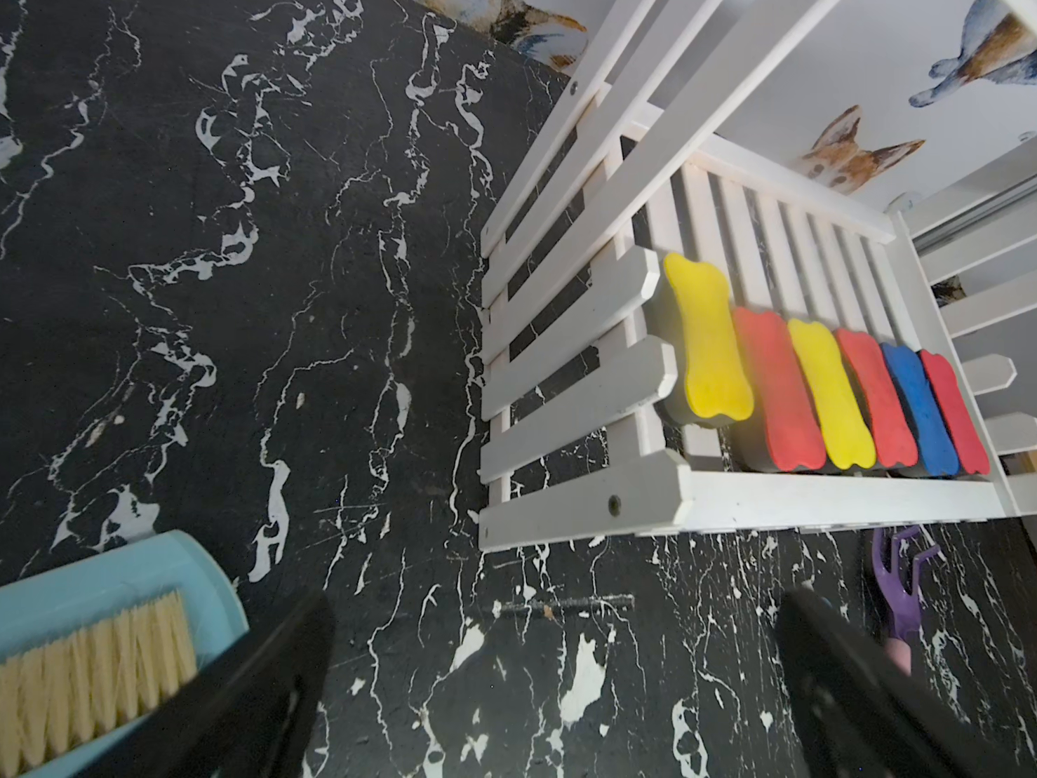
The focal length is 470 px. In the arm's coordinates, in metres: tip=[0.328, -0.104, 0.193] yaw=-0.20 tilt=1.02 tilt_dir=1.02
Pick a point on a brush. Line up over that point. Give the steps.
Brush: at (8, 718)
Spot straight below the gripper: (383, 603)
Gap right in the image ≈ -0.125 m
Gap up in the image ≈ -0.032 m
Image right, in the arm's axes = (cos(yaw), sin(yaw)) = (cos(-0.20), sin(-0.20)) = (0.980, -0.199)
Image up, in the arm's axes = (-sin(yaw), cos(yaw)) = (0.199, 0.980)
Move = gap right × image right + gap up × image up = -0.125 × (0.980, -0.199) + (-0.032) × (0.199, 0.980) = (-0.129, -0.006) m
New position = tip + move = (0.328, -0.104) + (-0.129, -0.006) = (0.199, -0.110) m
Distance to move = √((-0.129)² + (-0.006)²) = 0.129 m
Lined up already (within 0.02 m)? 0.129 ≥ 0.02, so no
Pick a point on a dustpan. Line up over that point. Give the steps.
Dustpan: at (22, 607)
Spot straight below the gripper: (383, 603)
Gap right in the image ≈ -0.135 m
Gap up in the image ≈ 0.000 m
Image right, in the arm's axes = (cos(yaw), sin(yaw)) = (cos(-0.20), sin(-0.20)) = (0.980, -0.199)
Image up, in the arm's axes = (-sin(yaw), cos(yaw)) = (0.199, 0.980)
Move = gap right × image right + gap up × image up = -0.135 × (0.980, -0.199) + 0.000 × (0.199, 0.980) = (-0.132, 0.027) m
New position = tip + move = (0.328, -0.104) + (-0.132, 0.027) = (0.196, -0.077) m
Distance to move = √((-0.132)² + 0.027²) = 0.135 m
Lined up already (within 0.02 m)? 0.135 ≥ 0.02, so no
